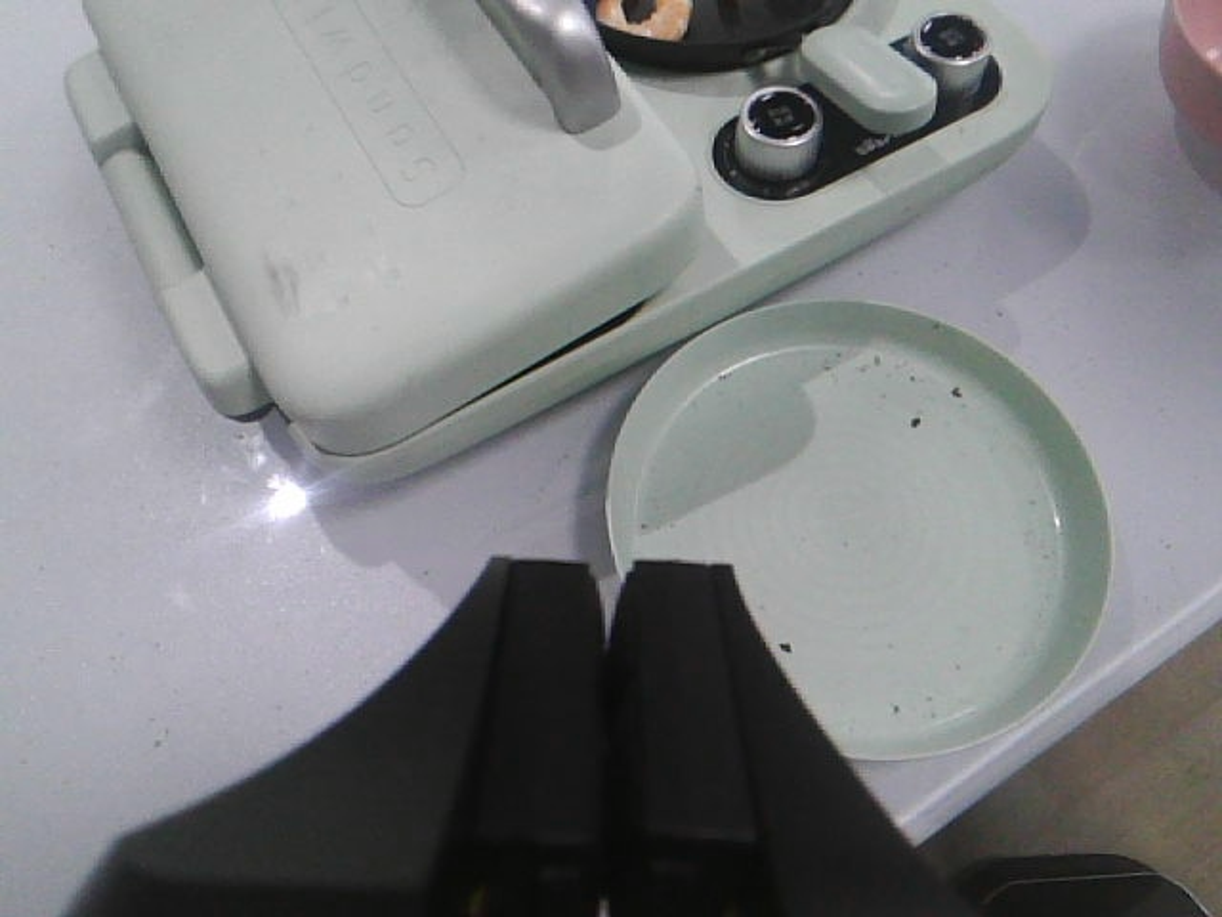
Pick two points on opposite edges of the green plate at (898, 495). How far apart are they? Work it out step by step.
Physical span ≈ 18.3 cm
Opposite edges: (676, 354), (1070, 672)
Span in pixels = √((1070 - 676)² + (672 - 354)²) = 506 px
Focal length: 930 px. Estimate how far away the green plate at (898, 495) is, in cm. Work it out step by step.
Depth = focal length · physical span / span in pixels = 930 · 18.3 / 506 = 33.6 cm
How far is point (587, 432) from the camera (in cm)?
39.4
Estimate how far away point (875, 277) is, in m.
0.43
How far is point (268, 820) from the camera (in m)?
0.07
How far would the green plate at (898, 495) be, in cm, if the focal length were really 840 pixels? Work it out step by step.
Depth = focal length · physical span / span in pixels = 840 · 18.3 / 506 = 30.4 cm
